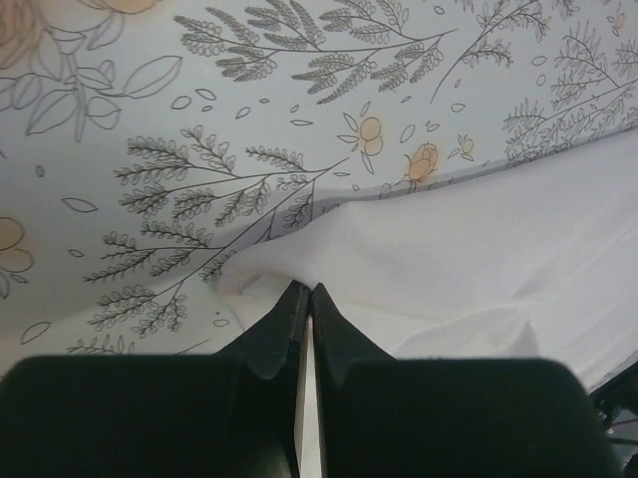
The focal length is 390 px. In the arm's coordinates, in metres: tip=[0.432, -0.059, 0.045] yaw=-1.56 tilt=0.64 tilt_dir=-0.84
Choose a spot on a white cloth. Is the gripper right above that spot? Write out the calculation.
White cloth: pixel (512, 263)
Spot straight below the gripper: (286, 267)
Error right in the picture ≈ 0.171 m
Error up in the picture ≈ -0.047 m
Picture right, in the arm's axes = (cos(yaw), sin(yaw)) = (cos(-1.56), sin(-1.56)) = (0.011, -1.000)
Picture up, in the arm's axes = (-sin(yaw), cos(yaw)) = (1.000, 0.011)
Move = error right × picture right + error up × picture up = 0.171 × (0.011, -1.000) + (-0.047) × (1.000, 0.011) = (-0.045, -0.172) m
Goal = tip + move = (0.432, -0.059) + (-0.045, -0.172) = (0.387, -0.231) m
Distance to move = √((-0.045)² + (-0.172)²) = 0.178 m
Lined up (within 0.02 m)? 0.178 ≥ 0.02, so no
